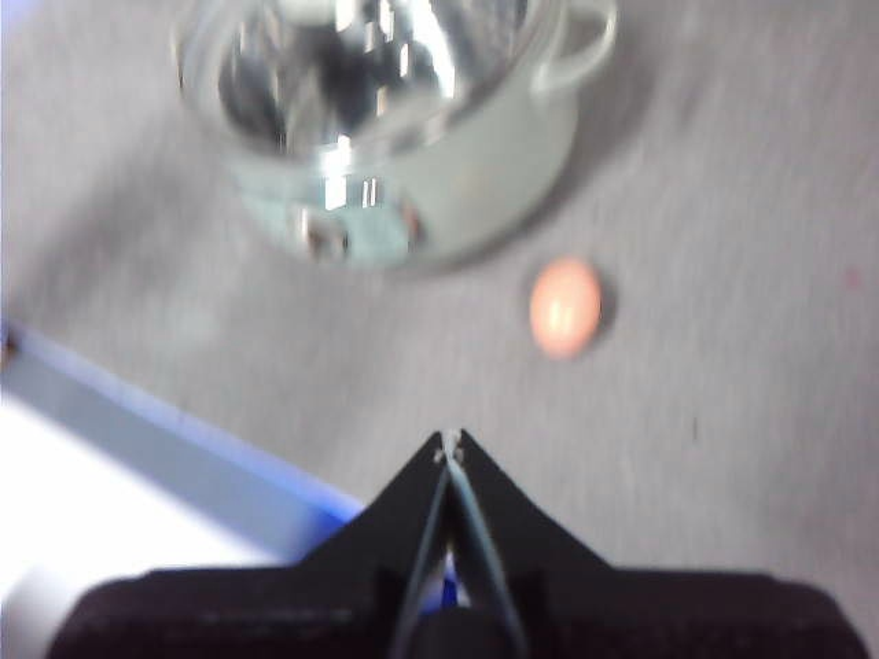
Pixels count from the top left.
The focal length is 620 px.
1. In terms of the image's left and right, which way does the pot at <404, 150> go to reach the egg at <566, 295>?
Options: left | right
right
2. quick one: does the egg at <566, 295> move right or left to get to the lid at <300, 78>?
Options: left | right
left
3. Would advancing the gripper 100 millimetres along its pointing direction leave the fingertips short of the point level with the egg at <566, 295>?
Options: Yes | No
Yes
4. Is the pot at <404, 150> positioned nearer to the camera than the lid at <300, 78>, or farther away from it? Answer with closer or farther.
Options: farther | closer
closer
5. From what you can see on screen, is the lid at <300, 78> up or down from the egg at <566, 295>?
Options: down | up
up
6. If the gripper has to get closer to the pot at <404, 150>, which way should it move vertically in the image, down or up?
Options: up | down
up
